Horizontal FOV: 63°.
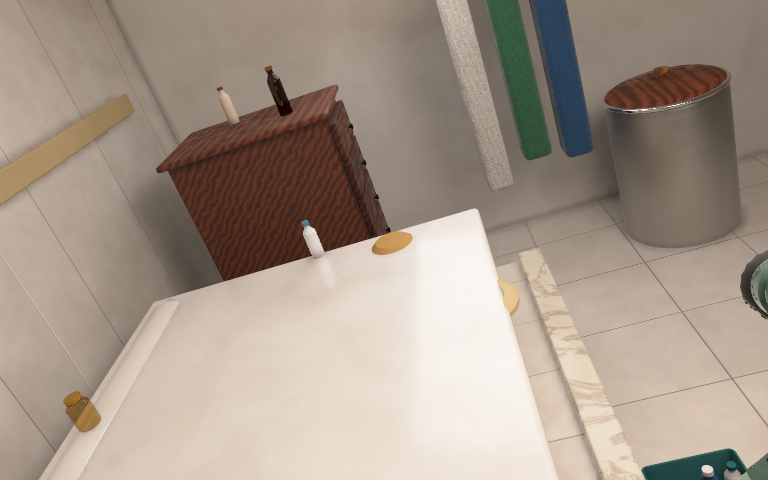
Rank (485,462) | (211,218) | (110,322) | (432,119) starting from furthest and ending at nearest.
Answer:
(432,119) → (211,218) → (110,322) → (485,462)

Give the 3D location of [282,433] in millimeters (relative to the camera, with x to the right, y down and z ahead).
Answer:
(-255, 486, 1579)

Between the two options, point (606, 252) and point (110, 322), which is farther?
point (606, 252)

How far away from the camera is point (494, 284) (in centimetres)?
186.4

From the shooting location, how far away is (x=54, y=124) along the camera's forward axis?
2625 millimetres

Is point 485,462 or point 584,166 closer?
point 485,462

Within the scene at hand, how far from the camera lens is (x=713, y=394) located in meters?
2.276

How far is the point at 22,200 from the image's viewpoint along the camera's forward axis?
2310mm

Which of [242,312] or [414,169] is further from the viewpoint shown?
[414,169]

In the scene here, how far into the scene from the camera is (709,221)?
119.71 inches

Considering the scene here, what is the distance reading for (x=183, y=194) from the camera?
2780 millimetres

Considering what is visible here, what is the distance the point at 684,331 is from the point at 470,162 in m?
1.584

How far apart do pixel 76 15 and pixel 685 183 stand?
118.70 inches

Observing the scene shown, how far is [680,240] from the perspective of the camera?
3.108 meters

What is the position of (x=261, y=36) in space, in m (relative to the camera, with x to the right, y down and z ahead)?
(-0.668, -1.110, 3.432)

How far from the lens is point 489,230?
3.928 meters

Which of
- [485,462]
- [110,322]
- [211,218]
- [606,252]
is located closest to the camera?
[485,462]

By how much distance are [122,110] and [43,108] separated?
1.776 feet

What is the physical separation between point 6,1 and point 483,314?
229.5 centimetres

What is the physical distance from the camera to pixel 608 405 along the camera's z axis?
6.061 ft

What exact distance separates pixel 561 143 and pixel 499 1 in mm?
785

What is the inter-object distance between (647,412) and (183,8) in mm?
2968

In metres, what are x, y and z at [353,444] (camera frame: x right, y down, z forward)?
(-0.071, 0.475, 1.462)
